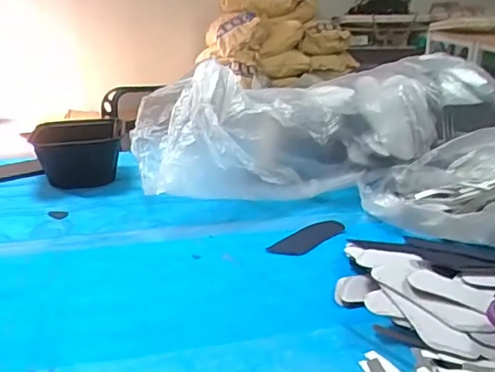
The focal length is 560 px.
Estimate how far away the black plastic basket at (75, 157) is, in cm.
101.8
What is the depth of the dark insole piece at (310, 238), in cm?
81.4
